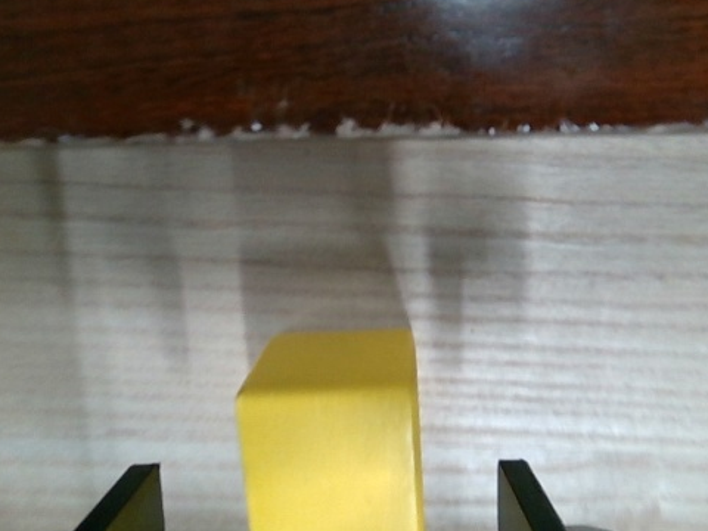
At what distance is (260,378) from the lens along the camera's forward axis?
0.534 ft

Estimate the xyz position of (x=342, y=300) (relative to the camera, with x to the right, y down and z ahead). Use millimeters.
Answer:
(-4, 12, 194)

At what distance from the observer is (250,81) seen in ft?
0.323

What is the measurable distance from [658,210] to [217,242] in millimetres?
145

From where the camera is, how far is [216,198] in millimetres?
190

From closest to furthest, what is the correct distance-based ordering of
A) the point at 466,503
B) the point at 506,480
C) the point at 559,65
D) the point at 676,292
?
the point at 559,65 < the point at 506,480 < the point at 676,292 < the point at 466,503

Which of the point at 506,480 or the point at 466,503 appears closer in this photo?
the point at 506,480

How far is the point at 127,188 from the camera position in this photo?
0.191m

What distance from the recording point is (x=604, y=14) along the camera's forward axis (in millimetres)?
93

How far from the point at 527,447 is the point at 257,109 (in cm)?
15.8

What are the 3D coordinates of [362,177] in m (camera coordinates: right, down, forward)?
(0.003, -0.028, 0.185)

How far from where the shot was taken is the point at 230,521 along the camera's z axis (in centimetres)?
21.4

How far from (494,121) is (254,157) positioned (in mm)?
106

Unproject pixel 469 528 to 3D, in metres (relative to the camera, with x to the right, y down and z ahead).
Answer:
(0.043, 0.097, 0.209)

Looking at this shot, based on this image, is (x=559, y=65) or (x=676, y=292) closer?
(x=559, y=65)

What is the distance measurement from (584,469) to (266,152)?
0.514 feet

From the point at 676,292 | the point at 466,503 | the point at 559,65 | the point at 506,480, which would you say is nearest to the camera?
the point at 559,65

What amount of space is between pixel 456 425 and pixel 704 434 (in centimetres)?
8.6

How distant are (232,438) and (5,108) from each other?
140mm

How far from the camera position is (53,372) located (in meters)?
0.207

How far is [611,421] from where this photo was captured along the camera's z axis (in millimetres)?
196

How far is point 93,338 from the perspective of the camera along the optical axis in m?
0.203

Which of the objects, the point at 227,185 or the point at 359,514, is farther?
the point at 227,185
